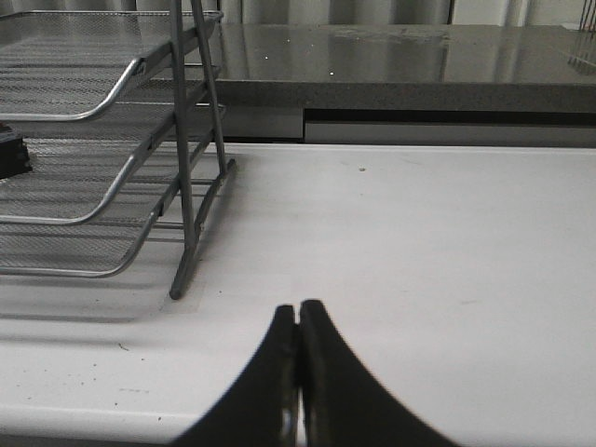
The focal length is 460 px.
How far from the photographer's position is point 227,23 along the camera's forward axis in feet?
3.701

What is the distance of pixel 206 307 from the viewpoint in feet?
1.245

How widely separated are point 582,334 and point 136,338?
1.116 ft

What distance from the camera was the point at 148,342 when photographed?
348mm

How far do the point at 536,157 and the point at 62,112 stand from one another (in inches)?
23.59

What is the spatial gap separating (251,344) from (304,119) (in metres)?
0.423

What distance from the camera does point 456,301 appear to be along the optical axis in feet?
1.269

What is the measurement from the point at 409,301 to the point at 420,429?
33.8 centimetres

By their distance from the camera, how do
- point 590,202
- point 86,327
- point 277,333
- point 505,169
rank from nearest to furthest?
point 277,333, point 86,327, point 590,202, point 505,169

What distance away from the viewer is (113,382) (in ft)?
1.037

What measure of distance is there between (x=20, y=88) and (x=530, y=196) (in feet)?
1.763

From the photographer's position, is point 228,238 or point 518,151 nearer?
point 228,238

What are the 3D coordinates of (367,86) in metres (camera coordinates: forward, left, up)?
(0.652, -0.102, 0.179)

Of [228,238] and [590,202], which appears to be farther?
[590,202]

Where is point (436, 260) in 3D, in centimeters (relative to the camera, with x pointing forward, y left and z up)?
(43.7, -13.4, -4.5)

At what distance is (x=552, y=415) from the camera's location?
0.292 m

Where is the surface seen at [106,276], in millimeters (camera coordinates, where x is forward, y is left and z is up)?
(345, 141, -47)

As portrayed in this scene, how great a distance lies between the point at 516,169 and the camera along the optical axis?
613 mm

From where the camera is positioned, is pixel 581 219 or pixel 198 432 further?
pixel 581 219

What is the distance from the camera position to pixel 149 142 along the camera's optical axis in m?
0.347

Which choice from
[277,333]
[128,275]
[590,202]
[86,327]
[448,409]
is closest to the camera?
[277,333]

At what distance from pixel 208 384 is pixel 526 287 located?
0.280m

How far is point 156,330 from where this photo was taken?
0.358m
